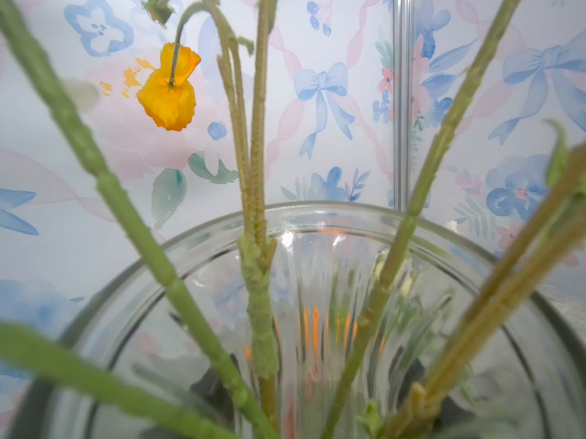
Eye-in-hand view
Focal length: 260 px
[INFO] camera depth of the point at <577, 132>: 395mm
[INFO] est. distance the point at <577, 132> to the point at <89, 119>: 738mm
[INFO] camera depth of the point at <205, 395>: 81mm
[INFO] camera-nearest of the point at <530, 182> and the point at <89, 119>: The point at <89, 119>
[INFO] the point at <205, 395> to the point at <339, 61> dist: 577mm
[INFO] the point at <535, 39> observed depth: 407mm
[INFO] camera depth of the point at <339, 61>: 521mm
